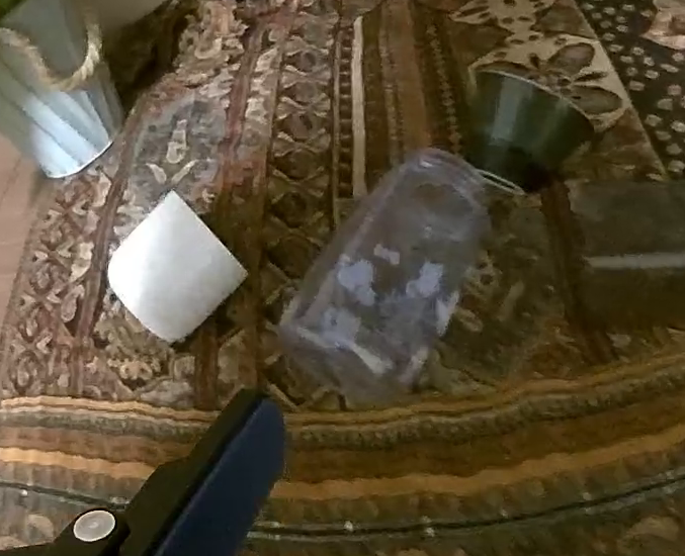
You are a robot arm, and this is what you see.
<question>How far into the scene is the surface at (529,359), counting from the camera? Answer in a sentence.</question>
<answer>The estimated depth of the surface at (529,359) from the camera is 27.0 cm.</answer>
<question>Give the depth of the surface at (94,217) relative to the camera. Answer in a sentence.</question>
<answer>The range from the camera to the surface at (94,217) is 39.9 cm.</answer>
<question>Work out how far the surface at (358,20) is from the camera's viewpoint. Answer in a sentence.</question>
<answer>From the viewpoint of this photo, the surface at (358,20) is 44.8 cm away.</answer>
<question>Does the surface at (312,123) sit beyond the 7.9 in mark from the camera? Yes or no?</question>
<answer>Yes</answer>
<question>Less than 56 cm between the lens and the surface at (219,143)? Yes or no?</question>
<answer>Yes</answer>
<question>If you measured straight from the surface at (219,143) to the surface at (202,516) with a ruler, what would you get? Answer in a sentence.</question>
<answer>Taking depth into account, the surface at (219,143) and the surface at (202,516) are 35.1 cm apart.</answer>
